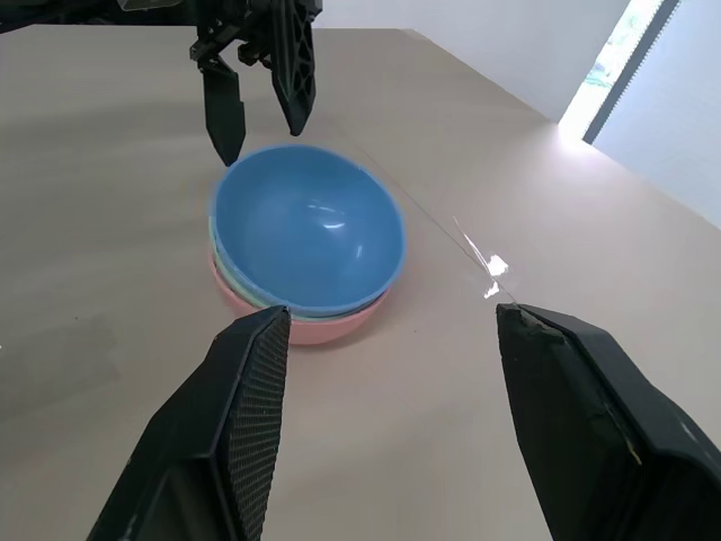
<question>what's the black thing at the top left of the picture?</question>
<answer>another robot gripper</answer>
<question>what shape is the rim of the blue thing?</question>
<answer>round</answer>
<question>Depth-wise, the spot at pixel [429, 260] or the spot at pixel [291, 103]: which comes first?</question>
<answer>spot at pixel [291, 103]</answer>
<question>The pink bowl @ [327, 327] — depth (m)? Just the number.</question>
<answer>0.288</answer>
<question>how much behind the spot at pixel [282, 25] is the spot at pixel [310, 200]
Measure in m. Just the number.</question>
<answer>0.090</answer>
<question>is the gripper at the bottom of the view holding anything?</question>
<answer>no, its jaws are open and empty</answer>
